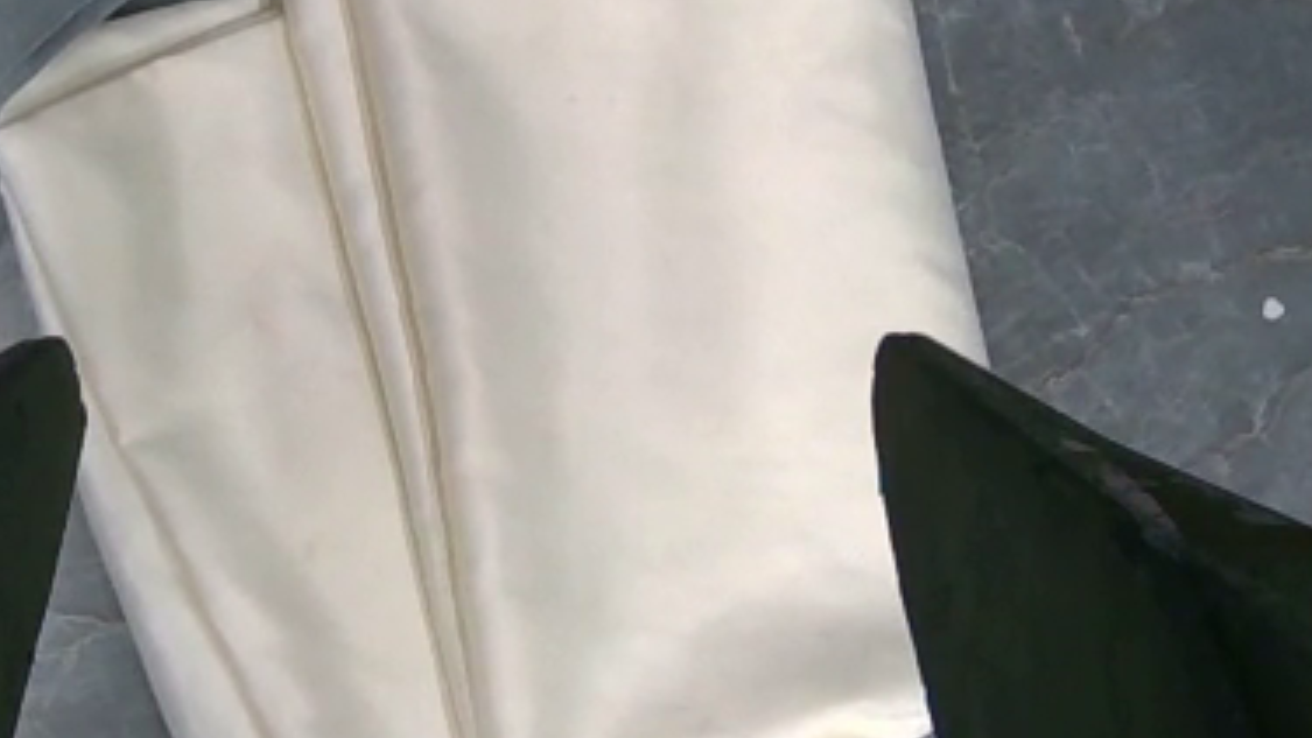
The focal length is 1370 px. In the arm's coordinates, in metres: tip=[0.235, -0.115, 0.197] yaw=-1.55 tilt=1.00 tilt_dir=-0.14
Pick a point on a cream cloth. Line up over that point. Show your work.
Cream cloth: pixel (474, 260)
Going straight down, the gripper lands at: (301, 345)
Gap right in the picture ≈ 0.040 m
Gap up in the picture ≈ 0.019 m
Picture right, in the arm's axes = (cos(yaw), sin(yaw)) = (cos(-1.55), sin(-1.55)) = (0.021, -1.000)
Picture up, in the arm's axes = (-sin(yaw), cos(yaw)) = (1.000, 0.021)
Move = gap right × picture right + gap up × picture up = 0.040 × (0.021, -1.000) + 0.019 × (1.000, 0.021) = (0.020, -0.040) m
Target = tip + move = (0.235, -0.115) + (0.020, -0.040) = (0.255, -0.155) m
Distance to move = √(0.020² + (-0.040)²) = 0.045 m
Lined up before moving (within 0.02 m)? 0.045 ≥ 0.02, so no
